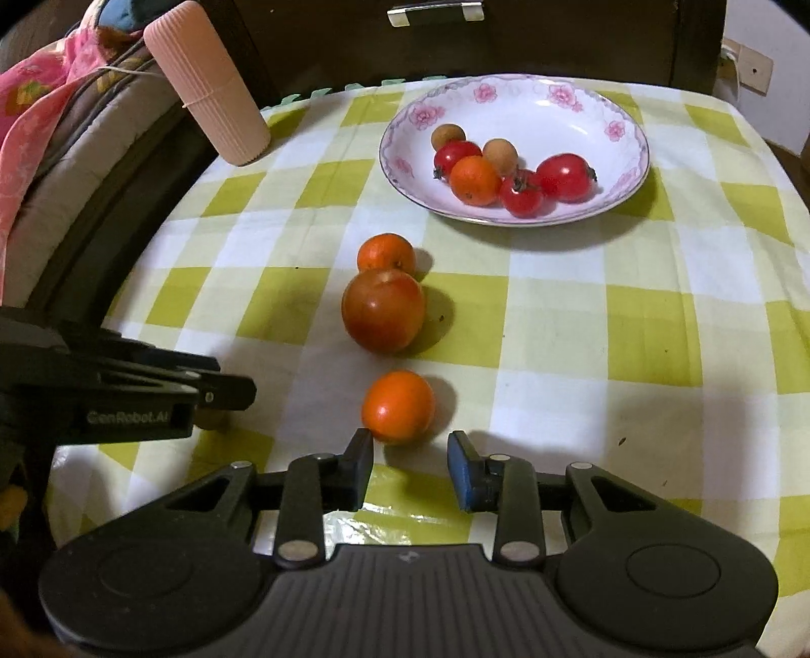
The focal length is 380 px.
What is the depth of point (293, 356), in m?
0.216
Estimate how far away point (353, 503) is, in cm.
9.5
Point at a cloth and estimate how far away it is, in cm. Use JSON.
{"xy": [639, 339], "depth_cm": 17.1}
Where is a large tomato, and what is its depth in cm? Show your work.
Position in the image: (383, 302)
Edge pixels: (383, 269), (383, 353)
Span in the image = 353 - 269 = 84 px
Physical span ~ 4.1 cm
Distance from the camera = focal length * physical span / span in the image = 380 * 4.1 / 84 = 18.5 cm
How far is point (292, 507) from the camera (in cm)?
7.0
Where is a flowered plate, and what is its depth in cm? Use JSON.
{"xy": [547, 117], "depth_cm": 24.2}
